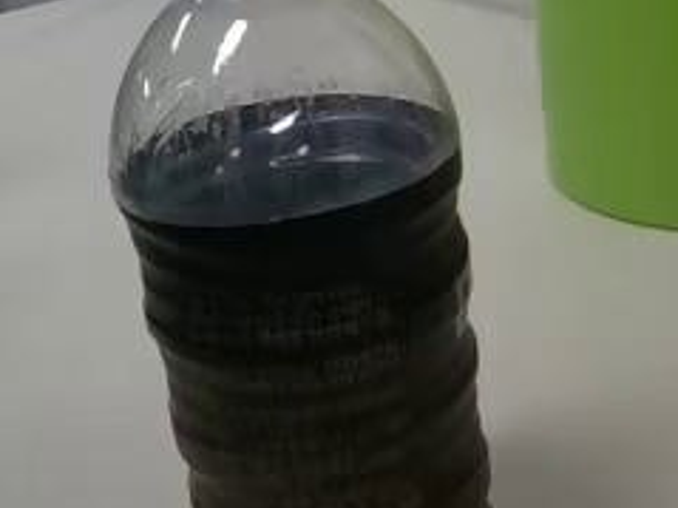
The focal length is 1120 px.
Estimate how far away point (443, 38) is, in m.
0.716
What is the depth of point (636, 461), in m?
0.321
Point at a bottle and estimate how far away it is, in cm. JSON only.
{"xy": [290, 194], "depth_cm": 19.4}
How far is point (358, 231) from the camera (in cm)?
20.0
